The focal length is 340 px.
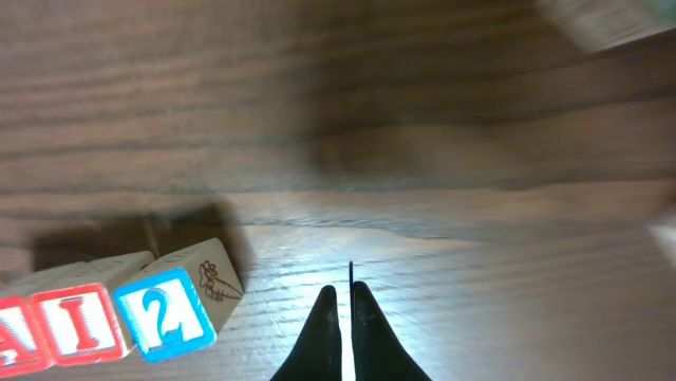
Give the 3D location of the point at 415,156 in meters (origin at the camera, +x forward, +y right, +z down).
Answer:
(0.131, 0.031, -0.013)

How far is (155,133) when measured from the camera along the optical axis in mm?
137

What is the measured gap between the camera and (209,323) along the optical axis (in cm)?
11.8

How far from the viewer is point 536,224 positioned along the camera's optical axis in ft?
0.436

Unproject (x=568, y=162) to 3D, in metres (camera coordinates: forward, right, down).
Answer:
(0.128, 0.088, -0.010)

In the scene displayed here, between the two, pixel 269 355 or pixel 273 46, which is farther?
pixel 269 355

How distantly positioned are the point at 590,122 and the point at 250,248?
0.458 ft

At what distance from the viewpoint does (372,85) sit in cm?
12.8

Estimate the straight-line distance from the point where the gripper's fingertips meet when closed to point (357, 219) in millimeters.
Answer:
49

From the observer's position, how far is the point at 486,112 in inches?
4.99

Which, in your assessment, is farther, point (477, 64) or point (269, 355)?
point (269, 355)

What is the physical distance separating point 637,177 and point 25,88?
24.1 cm

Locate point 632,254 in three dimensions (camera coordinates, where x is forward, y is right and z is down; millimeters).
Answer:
(133, 116, 26)

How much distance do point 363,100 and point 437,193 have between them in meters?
0.046

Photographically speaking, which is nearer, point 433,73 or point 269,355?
point 433,73

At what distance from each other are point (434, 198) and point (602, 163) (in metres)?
0.063

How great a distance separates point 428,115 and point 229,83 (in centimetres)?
7.7

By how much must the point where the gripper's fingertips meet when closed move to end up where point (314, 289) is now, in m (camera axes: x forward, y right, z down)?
(0.050, -0.008, 0.007)

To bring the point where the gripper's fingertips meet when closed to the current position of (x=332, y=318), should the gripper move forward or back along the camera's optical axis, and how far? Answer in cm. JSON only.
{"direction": "back", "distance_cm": 2.1}

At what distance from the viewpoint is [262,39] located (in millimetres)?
127

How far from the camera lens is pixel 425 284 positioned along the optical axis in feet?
0.462

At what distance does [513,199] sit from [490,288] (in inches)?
1.48

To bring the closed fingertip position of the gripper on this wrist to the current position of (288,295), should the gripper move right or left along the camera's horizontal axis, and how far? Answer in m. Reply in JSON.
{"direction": "left", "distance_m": 0.019}

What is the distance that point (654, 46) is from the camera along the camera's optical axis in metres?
0.119

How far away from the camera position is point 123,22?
13.0cm
